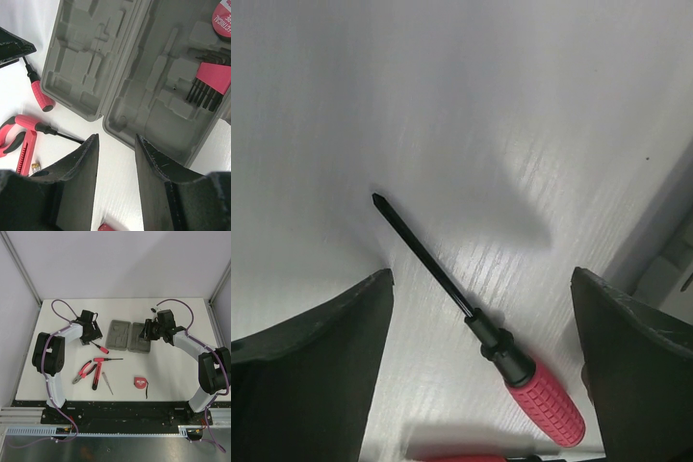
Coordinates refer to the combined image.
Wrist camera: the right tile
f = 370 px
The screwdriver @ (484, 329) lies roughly 2.8 centimeters from the fingertips.
